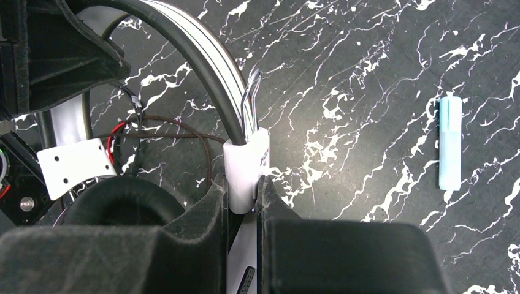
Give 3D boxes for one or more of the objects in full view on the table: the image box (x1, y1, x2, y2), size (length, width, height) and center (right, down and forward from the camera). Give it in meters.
1. light blue marker: [439, 96, 462, 191], [0.114, 0.025, 0.017], [0.237, -0.004, 0.331] m

